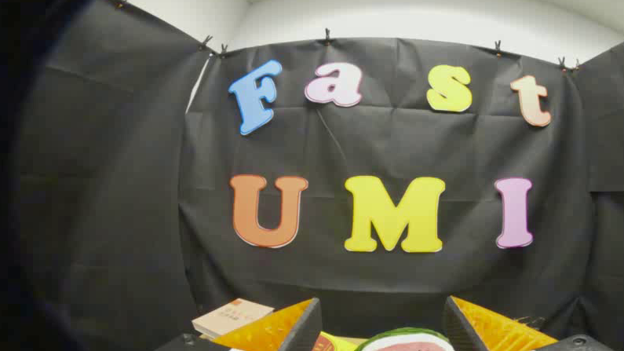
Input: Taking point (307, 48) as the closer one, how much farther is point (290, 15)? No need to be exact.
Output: About 7 in
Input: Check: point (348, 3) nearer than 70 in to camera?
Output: Yes
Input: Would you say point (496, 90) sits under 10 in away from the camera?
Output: No
